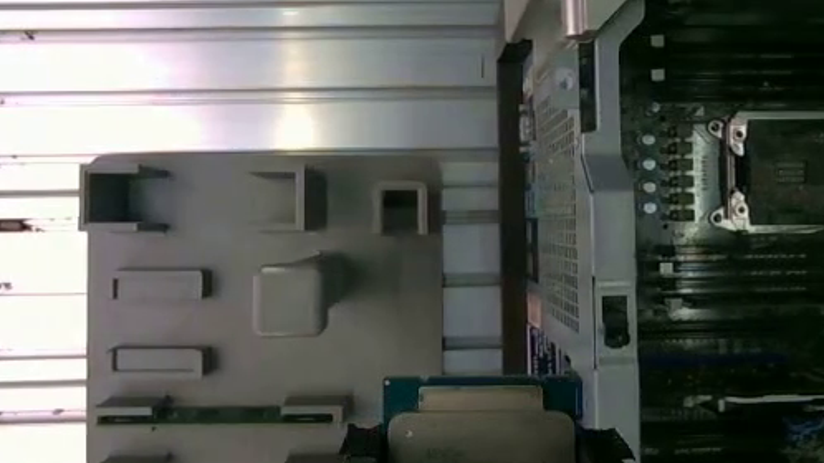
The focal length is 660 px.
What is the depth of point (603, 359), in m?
0.25
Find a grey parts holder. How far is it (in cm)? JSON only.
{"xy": [257, 300], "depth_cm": 26.8}
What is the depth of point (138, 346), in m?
0.40
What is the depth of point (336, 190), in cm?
40.9
